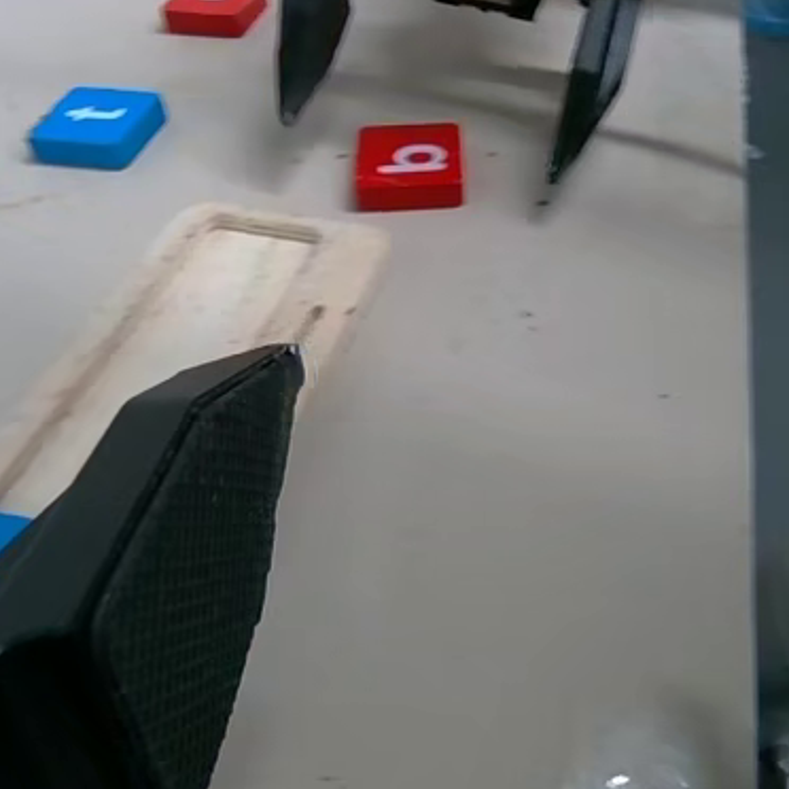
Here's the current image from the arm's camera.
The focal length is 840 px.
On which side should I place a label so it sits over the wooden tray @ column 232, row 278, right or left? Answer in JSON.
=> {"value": "left"}
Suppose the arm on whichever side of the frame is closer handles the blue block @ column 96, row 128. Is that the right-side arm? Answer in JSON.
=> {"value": "no"}
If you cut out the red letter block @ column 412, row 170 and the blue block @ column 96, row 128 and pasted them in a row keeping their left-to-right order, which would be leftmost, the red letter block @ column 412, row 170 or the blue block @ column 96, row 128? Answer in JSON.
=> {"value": "the blue block"}
